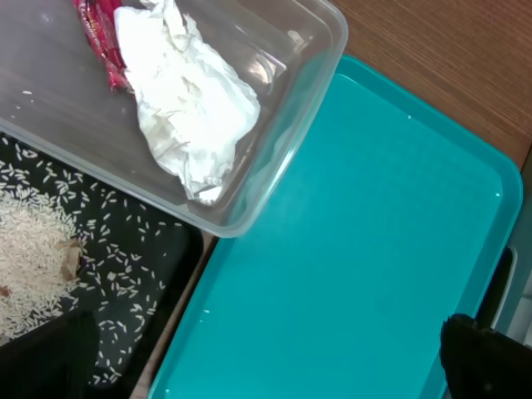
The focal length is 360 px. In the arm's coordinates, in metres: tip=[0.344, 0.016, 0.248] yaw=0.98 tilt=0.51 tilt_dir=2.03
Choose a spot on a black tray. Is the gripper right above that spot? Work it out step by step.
Black tray: at (171, 249)
Going straight down, the gripper lands at: (198, 230)
Gap right in the image ~ -0.025 m
Gap up in the image ~ -0.018 m
Image right, in the arm's axes = (cos(yaw), sin(yaw)) = (cos(0.98), sin(0.98)) = (0.557, 0.830)
Image up, in the arm's axes = (-sin(yaw), cos(yaw)) = (-0.830, 0.557)
Move = gap right * image right + gap up * image up = -0.025 * (0.557, 0.830) + (-0.018) * (-0.830, 0.557) = (0.001, -0.031) m
Goal = tip + move = (0.344, 0.016) + (0.001, -0.031) = (0.345, -0.015) m
Length of the move = sqrt(0.001**2 + (-0.031)**2) = 0.031 m
Lined up (within 0.02 m)? 0.031 >= 0.02, so no
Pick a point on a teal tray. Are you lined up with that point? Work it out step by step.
Teal tray: at (330, 293)
Going straight down, the gripper lands at: (198, 230)
Gap right in the image ~ 0.136 m
Gap up in the image ~ -0.069 m
Image right, in the arm's axes = (cos(yaw), sin(yaw)) = (cos(0.98), sin(0.98)) = (0.557, 0.830)
Image up, in the arm's axes = (-sin(yaw), cos(yaw)) = (-0.830, 0.557)
Move = gap right * image right + gap up * image up = 0.136 * (0.557, 0.830) + (-0.069) * (-0.830, 0.557) = (0.133, 0.074) m
Goal = tip + move = (0.344, 0.016) + (0.133, 0.074) = (0.477, 0.090) m
Length of the move = sqrt(0.133**2 + 0.074**2) = 0.152 m
Lined up (within 0.02 m)? 0.152 >= 0.02, so no
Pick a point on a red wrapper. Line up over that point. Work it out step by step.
Red wrapper: at (106, 45)
Going straight down, the gripper lands at: (198, 230)
Gap right in the image ~ -0.074 m
Gap up in the image ~ 0.149 m
Image right, in the arm's axes = (cos(yaw), sin(yaw)) = (cos(0.98), sin(0.98)) = (0.557, 0.830)
Image up, in the arm's axes = (-sin(yaw), cos(yaw)) = (-0.830, 0.557)
Move = gap right * image right + gap up * image up = -0.074 * (0.557, 0.830) + 0.149 * (-0.830, 0.557) = (-0.165, 0.022) m
Goal = tip + move = (0.344, 0.016) + (-0.165, 0.022) = (0.179, 0.038) m
Length of the move = sqrt((-0.165)**2 + 0.022**2) = 0.166 m
Already lined up (within 0.02 m)? 0.166 >= 0.02, so no
